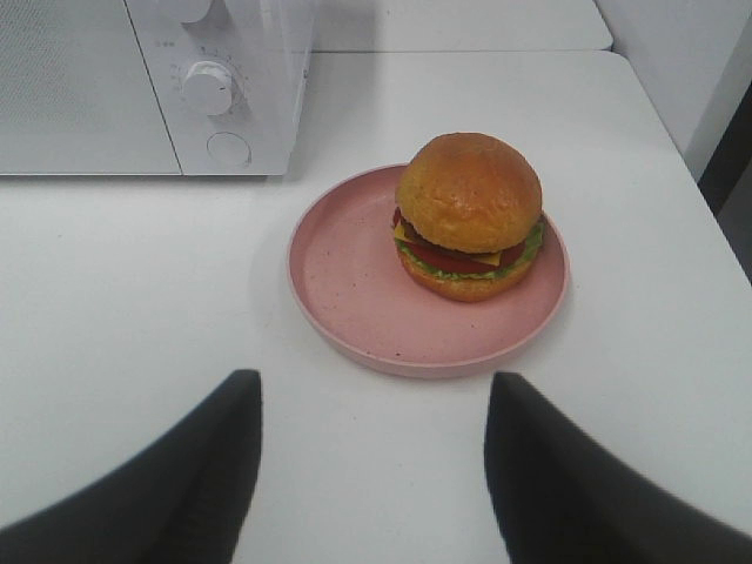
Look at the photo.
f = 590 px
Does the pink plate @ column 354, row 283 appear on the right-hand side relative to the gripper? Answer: No.
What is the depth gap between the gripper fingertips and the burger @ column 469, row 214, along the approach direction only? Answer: 27.5 cm.
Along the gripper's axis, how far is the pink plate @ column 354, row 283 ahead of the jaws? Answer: 32.7 cm.
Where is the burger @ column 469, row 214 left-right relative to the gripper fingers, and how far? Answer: Right by 6.8 cm.
